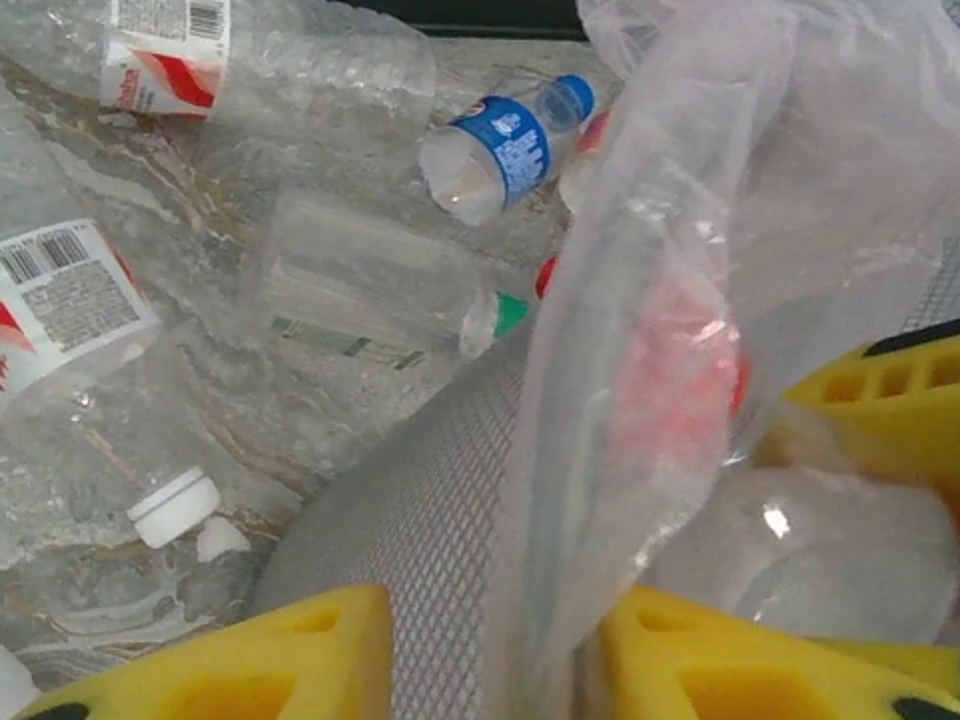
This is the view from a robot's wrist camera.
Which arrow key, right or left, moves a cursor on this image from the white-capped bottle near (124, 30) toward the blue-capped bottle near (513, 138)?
Right.
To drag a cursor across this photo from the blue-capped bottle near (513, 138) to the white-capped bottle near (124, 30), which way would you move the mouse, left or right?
Left.
